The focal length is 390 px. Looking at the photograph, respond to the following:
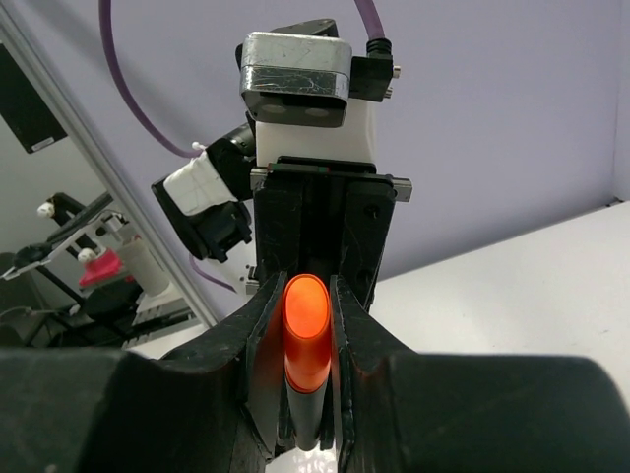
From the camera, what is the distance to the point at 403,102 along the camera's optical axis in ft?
2.491

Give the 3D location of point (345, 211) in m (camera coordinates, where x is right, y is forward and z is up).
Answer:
(0.010, 0.178, 0.010)

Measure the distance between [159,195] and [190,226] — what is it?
0.178 feet

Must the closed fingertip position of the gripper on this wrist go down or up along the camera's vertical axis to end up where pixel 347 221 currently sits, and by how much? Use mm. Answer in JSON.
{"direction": "up", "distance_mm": 25}

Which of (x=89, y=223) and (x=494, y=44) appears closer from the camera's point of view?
(x=494, y=44)

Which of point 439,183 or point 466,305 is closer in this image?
point 466,305

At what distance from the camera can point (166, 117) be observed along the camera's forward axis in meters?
0.716

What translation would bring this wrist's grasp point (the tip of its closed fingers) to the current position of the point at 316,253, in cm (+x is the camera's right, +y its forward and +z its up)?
(0.2, 4.8, 0.9)

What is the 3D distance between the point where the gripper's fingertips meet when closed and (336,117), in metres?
0.071

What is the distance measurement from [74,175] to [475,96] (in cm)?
213.0

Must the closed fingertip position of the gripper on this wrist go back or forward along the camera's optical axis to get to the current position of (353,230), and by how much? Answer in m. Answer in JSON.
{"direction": "forward", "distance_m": 0.031}

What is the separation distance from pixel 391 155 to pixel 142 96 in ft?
1.612

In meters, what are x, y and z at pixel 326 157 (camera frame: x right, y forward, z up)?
(0.001, 0.192, 0.038)

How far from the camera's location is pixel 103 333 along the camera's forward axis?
2.647 m

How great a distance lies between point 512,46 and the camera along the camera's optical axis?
0.726m

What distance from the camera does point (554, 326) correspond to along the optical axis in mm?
657

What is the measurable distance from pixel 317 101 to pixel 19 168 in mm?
2517

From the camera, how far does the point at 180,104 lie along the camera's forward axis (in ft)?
2.317

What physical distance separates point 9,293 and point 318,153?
3010mm

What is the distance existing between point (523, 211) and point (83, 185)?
86.02 inches

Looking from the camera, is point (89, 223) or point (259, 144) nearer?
point (259, 144)

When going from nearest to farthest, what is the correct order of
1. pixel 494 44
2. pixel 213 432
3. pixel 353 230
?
pixel 213 432 < pixel 353 230 < pixel 494 44

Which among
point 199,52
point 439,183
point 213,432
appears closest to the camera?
point 213,432

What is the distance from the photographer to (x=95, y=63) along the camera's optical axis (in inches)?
25.90

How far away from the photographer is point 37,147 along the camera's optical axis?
0.847m

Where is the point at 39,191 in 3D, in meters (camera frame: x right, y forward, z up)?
(-1.573, 2.117, 0.232)

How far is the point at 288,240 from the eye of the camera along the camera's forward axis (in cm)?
18.1
